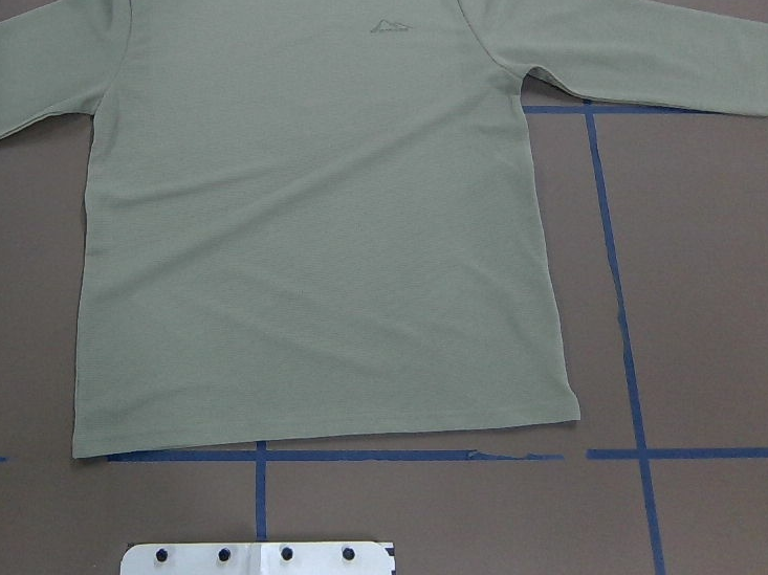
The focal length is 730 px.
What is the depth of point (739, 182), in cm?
87.1
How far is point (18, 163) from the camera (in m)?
0.869
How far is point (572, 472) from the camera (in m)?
0.757
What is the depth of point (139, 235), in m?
0.840
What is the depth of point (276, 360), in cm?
78.9
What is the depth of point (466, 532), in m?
0.734
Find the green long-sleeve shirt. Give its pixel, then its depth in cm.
(312, 216), 85.2 cm
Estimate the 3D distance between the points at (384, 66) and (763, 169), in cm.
46.9
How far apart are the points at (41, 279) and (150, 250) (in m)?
0.125
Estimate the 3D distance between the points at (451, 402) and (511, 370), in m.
0.076
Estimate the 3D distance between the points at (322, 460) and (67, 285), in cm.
33.6
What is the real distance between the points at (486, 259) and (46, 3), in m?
0.634
